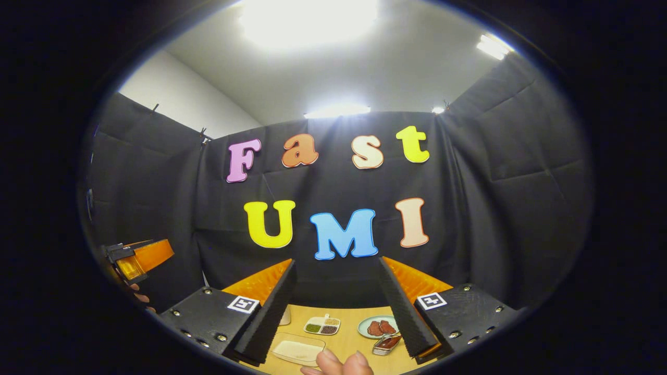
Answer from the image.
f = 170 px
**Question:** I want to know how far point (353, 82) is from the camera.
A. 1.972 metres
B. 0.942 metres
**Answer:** A. 1.972 metres

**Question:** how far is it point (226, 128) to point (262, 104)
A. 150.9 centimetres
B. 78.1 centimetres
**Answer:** B. 78.1 centimetres

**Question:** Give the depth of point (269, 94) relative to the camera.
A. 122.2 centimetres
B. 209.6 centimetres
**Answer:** B. 209.6 centimetres

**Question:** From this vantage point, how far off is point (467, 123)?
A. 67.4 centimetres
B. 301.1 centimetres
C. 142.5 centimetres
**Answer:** A. 67.4 centimetres

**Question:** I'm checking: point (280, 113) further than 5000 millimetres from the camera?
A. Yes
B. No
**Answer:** B. No

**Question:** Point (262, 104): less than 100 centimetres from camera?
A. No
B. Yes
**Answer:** A. No

